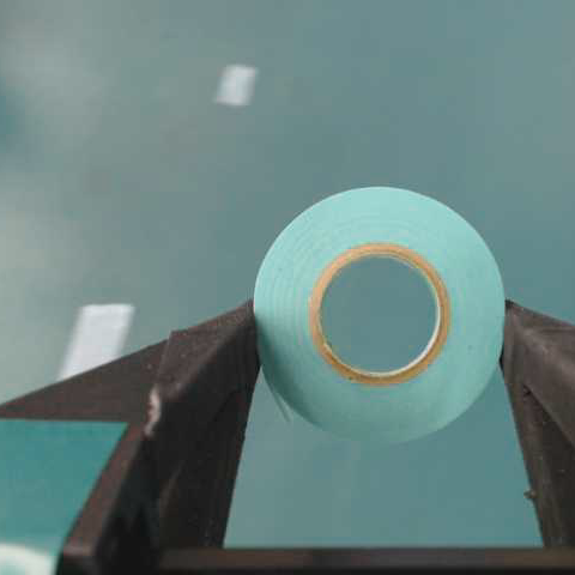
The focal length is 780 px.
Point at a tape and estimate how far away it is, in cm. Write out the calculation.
Position in the image: (403, 404)
Edge pixels: (379, 187), (379, 441)
Size in the image = 441 − 187 = 254 px
True size ≈ 5.0 cm
Distance = focal length × true size / size in the image = 780 × 5.0 / 254 = 15.4 cm
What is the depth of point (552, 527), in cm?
12.4
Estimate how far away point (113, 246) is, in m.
0.314
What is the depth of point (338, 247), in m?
0.152
